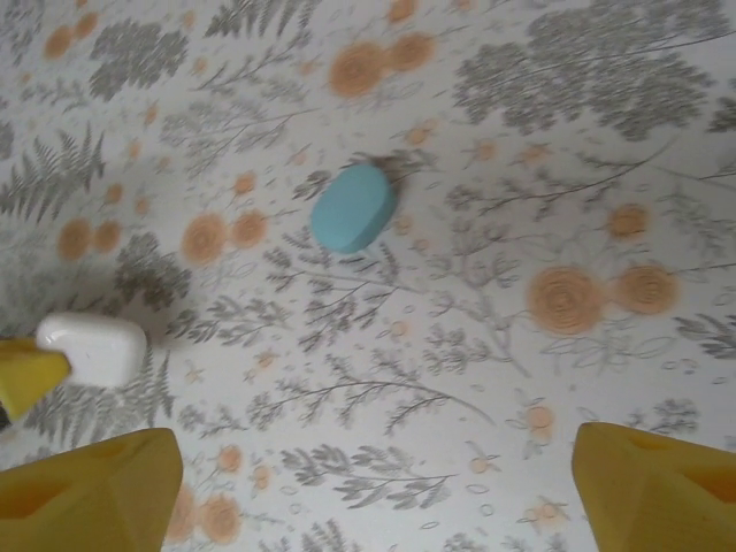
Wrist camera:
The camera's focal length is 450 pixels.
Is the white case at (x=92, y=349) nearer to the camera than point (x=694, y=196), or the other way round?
Point (x=694, y=196).
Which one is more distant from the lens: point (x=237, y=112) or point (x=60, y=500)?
Point (x=237, y=112).
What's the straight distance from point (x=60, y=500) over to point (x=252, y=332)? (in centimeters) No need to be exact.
~25 cm.
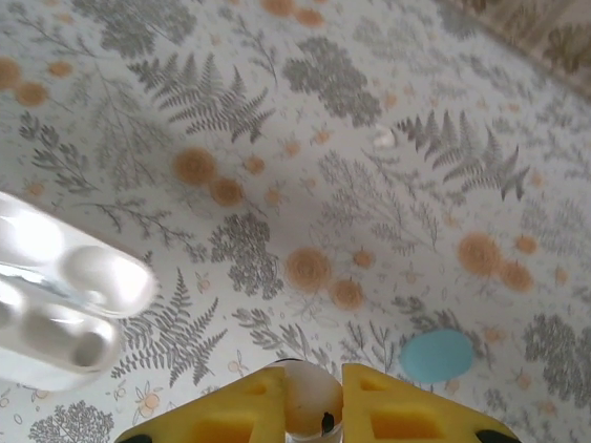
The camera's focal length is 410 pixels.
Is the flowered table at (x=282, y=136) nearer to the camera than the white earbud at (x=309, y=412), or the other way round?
The white earbud.
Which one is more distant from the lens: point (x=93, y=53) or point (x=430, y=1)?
Point (x=430, y=1).
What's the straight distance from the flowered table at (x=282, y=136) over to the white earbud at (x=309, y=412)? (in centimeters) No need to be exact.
~36 cm.
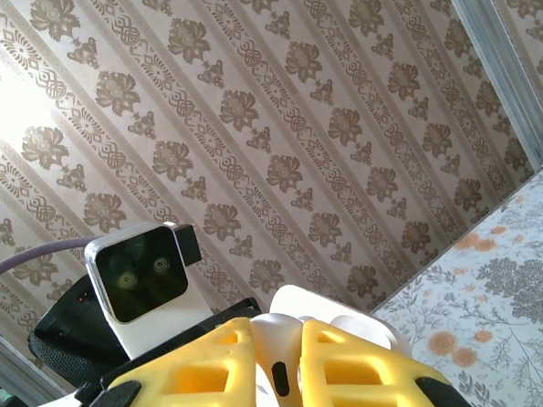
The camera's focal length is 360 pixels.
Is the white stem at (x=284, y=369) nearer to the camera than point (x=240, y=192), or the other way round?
The white stem at (x=284, y=369).
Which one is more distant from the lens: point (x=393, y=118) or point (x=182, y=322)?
Point (x=393, y=118).
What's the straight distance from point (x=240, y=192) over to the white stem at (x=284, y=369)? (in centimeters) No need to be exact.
~55 cm.
